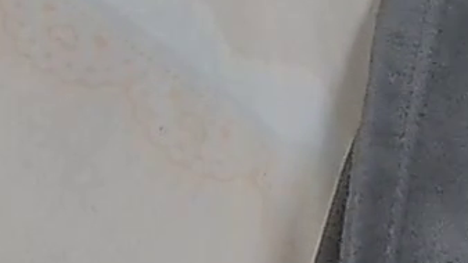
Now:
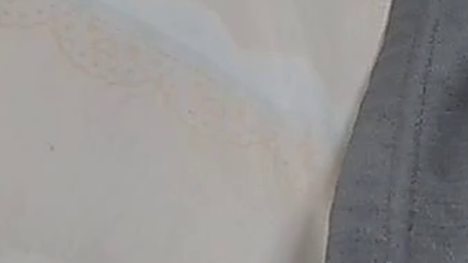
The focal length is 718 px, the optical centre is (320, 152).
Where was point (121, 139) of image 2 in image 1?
[68, 154]
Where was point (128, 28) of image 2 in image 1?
[95, 13]
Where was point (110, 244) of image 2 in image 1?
out of view
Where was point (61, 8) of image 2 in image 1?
out of view
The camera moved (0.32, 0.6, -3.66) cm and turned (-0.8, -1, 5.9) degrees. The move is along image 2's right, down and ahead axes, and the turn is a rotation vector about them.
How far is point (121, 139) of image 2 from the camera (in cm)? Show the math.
Match in image 1: (68, 154)
Lens distortion: too large to triangulate
Depth by eye ~ 15.9 cm
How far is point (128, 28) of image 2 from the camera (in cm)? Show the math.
Match in image 1: (95, 13)
Lens distortion: too large to triangulate
Depth by eye ~ 17.3 cm
